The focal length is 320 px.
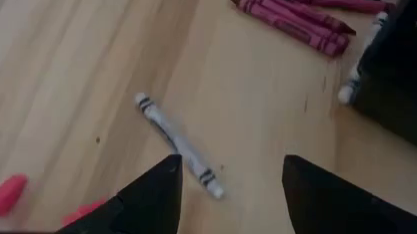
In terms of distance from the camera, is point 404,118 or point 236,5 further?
point 236,5

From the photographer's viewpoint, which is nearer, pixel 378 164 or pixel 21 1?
pixel 378 164

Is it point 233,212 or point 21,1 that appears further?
point 21,1

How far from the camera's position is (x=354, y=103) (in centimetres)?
20.7

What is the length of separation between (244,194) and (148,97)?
0.283ft

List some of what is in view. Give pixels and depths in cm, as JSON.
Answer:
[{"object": "loose grey-silver crayon", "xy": [179, 145], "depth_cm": 19.9}]

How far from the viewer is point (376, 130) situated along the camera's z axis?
208 mm

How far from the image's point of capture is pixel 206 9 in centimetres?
24.5

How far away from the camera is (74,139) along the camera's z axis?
0.655 ft

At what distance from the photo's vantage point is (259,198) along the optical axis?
0.188 m

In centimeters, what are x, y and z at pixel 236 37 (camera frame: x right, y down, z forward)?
(2.0, -5.8, 23.5)

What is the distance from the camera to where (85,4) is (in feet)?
0.799

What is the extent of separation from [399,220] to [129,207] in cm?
5.5

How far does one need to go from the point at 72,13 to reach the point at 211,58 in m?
0.111

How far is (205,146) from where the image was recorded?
0.200 m

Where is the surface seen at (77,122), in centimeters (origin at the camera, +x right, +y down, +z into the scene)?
(-8.3, 0.4, 20.4)

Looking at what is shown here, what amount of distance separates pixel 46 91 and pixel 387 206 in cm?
20.7

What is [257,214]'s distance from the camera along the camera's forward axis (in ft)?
0.606
